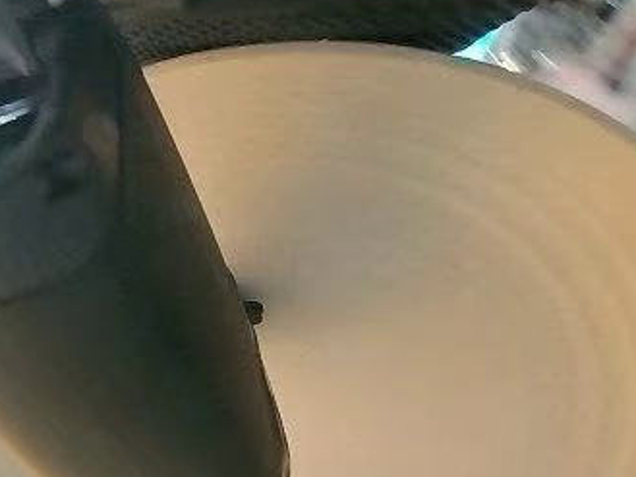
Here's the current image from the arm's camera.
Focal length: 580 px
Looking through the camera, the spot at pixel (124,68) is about 6.1 centimeters away.
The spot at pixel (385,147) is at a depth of 12.8 centimeters.
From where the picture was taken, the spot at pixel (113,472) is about 6.8 centimeters away.
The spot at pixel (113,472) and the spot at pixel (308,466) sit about 10.2 centimeters from each other.
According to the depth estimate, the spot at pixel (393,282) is 14.8 centimeters from the camera.
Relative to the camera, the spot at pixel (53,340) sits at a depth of 5.6 centimeters.
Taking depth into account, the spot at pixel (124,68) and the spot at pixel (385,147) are 7.5 centimeters apart.
